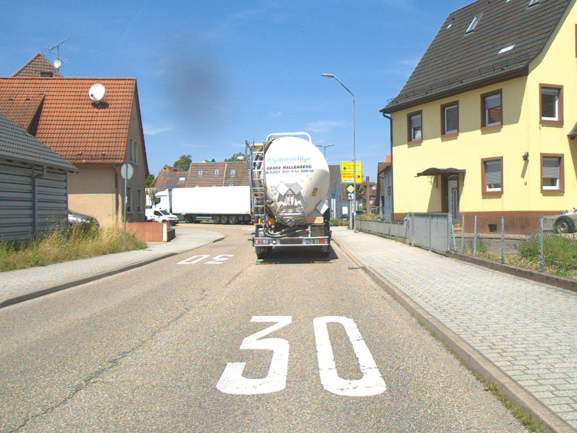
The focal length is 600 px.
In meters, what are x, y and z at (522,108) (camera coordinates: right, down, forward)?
(9.92, -4.36, 25.22)

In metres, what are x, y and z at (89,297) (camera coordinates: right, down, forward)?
(-3.71, 1.44, 11.36)

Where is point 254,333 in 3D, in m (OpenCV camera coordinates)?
(-0.43, 1.42, 7.70)

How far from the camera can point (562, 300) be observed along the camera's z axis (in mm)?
8691

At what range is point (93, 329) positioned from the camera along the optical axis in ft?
26.5

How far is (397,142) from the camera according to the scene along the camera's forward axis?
33.8 metres

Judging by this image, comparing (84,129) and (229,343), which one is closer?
(229,343)

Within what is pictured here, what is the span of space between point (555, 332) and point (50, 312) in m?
7.32

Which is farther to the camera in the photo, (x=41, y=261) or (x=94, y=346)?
(x=41, y=261)

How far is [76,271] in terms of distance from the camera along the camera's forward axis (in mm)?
15196

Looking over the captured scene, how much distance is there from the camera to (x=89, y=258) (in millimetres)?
19641

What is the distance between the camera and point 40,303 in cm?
1065

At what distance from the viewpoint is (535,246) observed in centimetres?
1536

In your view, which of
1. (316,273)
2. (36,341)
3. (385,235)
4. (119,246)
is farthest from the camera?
(385,235)

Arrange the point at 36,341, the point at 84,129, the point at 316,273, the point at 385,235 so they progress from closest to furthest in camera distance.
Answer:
the point at 36,341 < the point at 316,273 < the point at 385,235 < the point at 84,129

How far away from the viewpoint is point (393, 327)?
8.01 meters

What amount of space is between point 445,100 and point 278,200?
15.3 m

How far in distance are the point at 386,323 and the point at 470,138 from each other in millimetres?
21851

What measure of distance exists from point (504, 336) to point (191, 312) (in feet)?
15.4

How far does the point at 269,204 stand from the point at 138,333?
10.5 m

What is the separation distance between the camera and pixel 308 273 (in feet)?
51.0

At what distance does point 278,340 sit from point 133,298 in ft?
15.2

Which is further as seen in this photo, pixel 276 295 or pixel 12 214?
pixel 12 214
